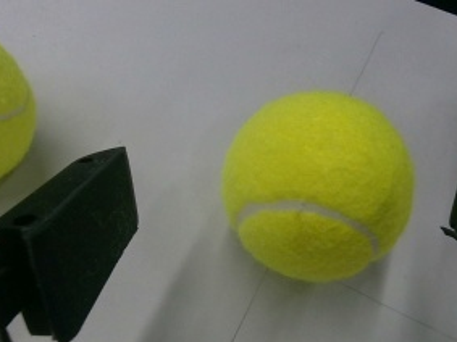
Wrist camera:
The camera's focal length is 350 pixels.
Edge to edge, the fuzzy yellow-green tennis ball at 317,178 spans 5.9 centimeters.
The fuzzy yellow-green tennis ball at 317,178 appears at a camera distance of 9.6 centimeters.
